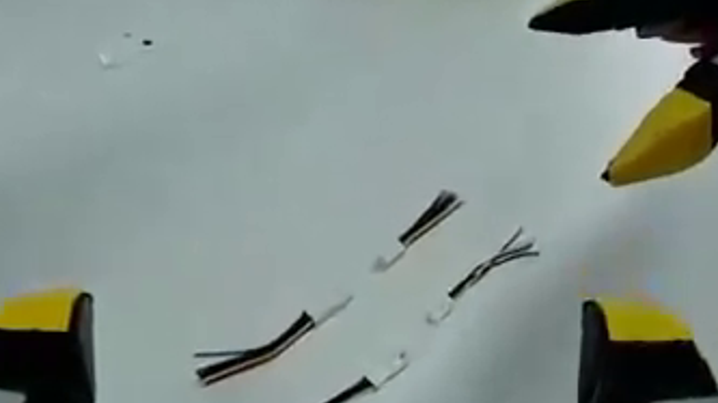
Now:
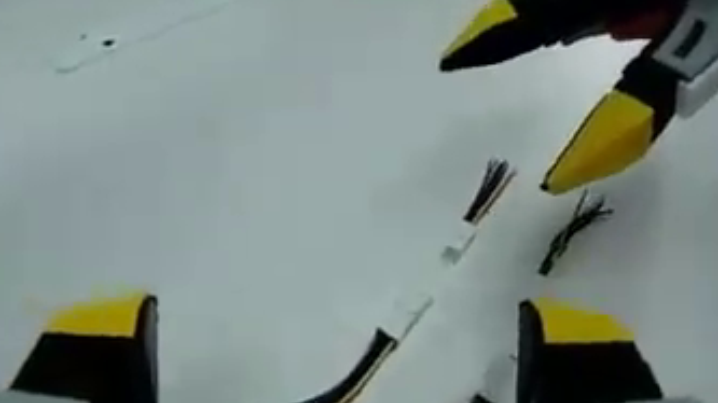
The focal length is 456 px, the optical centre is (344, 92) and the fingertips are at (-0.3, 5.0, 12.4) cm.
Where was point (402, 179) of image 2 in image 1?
[380, 197]
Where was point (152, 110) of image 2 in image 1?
[179, 111]
